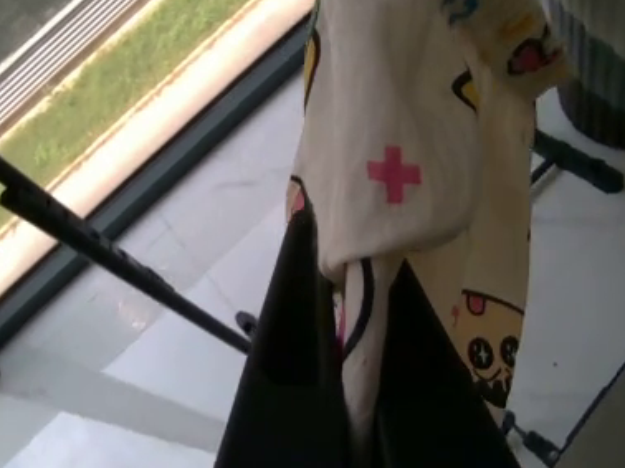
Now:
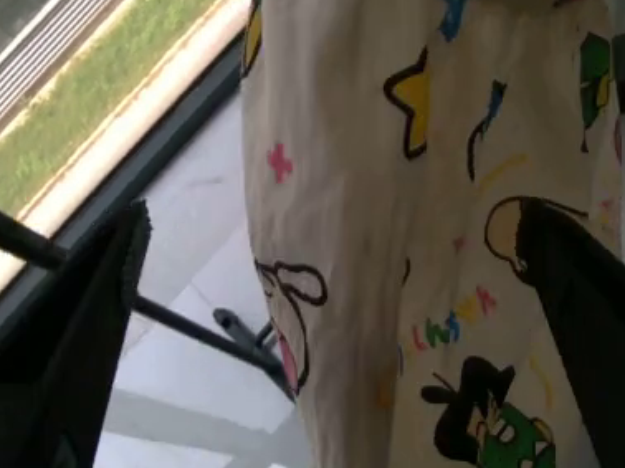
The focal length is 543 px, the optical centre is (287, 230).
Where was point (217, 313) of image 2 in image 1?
[240, 316]
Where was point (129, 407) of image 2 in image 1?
[142, 402]
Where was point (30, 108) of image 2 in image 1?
[53, 95]
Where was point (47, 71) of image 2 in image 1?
[72, 61]
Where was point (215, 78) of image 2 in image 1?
[251, 81]
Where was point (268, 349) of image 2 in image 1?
hidden
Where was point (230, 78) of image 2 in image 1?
[266, 82]
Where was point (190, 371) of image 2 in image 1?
[206, 371]
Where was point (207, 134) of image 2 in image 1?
[238, 136]
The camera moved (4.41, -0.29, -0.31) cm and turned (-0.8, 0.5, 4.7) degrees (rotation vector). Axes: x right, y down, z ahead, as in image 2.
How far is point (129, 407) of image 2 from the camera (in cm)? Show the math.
In image 1: (142, 402)
Lens distortion: small
With the camera's turn undone = (142, 402) rotated by (0.8, -0.5, -4.7) degrees = (152, 406)
Parallax in x = 152 − 129 = 23 px
Pixels from centre = 152 − 287 = -135 px
Depth = (focal length × move right − pixels from centre × move ahead) / parallax = (543 × 4.41 − (-135) × (-0.31)) / 23 = (2394.63 − 41.85) / 23 = 2352.78 / 23 = 102.3 cm
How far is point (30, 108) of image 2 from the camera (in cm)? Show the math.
In image 1: (53, 95)
Lens distortion: small
With the camera's turn undone = (53, 95) rotated by (0.8, -0.5, -4.7) degrees = (36, 106)
Parallax in x = 36 − 30 = 6 px, too small to triangulate
Depth ≈ 393.9 cm
